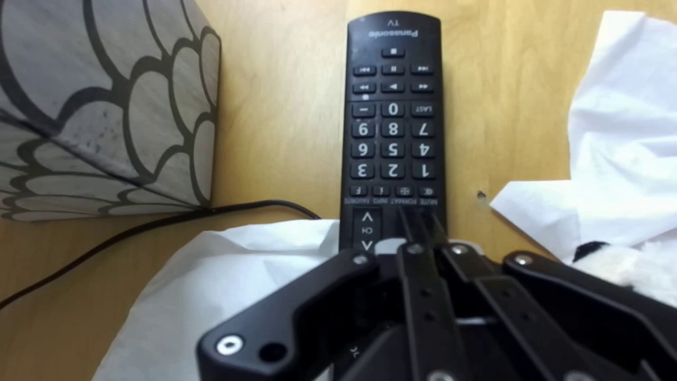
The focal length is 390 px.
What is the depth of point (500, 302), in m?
0.093
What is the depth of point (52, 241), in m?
0.221
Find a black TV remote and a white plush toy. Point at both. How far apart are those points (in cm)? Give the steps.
Black TV remote: pixel (393, 135), depth ≈ 19.1 cm
White plush toy: pixel (640, 269), depth ≈ 13.8 cm
Offset across the image ≈ 9.7 cm
Depth offset = 19.1 - 13.8 = 5.3 cm
Distance = √(offset across the image² + depth offset²) = √(9.7² + 5.3²) = 11.1 cm
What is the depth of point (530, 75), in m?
0.217
